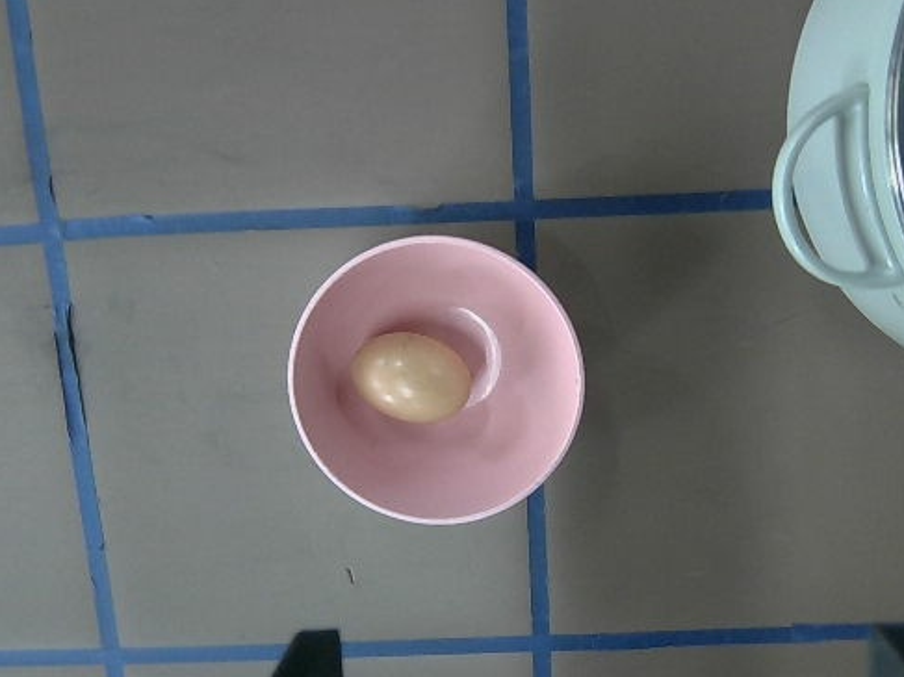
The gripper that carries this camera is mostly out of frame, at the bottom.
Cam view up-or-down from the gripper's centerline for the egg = up
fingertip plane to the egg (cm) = 24.9
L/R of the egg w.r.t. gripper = left
